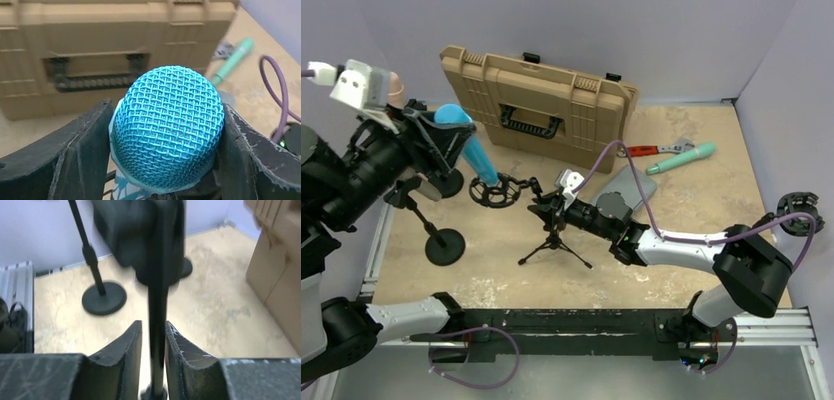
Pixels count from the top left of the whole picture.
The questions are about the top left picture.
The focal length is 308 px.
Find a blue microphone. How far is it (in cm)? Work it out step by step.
Position in the image: (167, 126)
Opposite edges: (163, 66), (170, 193)
Size in the image = sqrt((170 - 163)^2 + (193 - 66)^2) = 127 px
True size: about 4.9 cm
Distance = focal length * true size / size in the image = 308 * 4.9 / 127 = 11.9 cm
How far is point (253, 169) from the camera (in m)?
0.075
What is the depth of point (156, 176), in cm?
11.1
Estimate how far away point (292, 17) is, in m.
1.003
